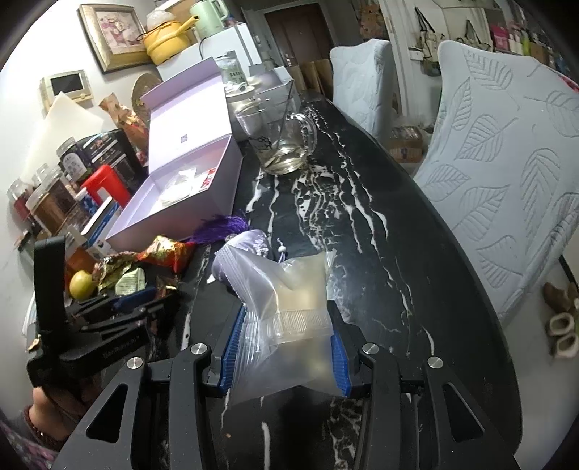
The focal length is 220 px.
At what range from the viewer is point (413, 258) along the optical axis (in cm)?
17.1

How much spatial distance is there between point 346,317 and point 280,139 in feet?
0.802

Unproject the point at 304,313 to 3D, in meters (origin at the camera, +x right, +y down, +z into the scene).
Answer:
(0.009, 0.031, 0.100)

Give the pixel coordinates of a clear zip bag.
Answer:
[289,307]

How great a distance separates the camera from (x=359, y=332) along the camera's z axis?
8.5cm

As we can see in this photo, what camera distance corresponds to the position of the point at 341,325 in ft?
0.305

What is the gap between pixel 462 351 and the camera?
0.106m

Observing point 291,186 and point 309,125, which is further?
point 291,186

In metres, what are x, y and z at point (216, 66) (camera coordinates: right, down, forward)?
(-0.171, -0.447, 0.400)

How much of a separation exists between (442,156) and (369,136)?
0.205 metres

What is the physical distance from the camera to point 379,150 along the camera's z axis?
306 millimetres

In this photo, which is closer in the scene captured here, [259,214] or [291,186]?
[259,214]

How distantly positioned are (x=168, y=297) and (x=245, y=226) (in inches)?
4.79

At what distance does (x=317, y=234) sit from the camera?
226 mm

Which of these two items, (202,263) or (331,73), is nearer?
(202,263)

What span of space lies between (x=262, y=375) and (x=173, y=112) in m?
0.588

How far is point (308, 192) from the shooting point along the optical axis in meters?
0.280

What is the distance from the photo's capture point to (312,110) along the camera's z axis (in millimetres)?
570
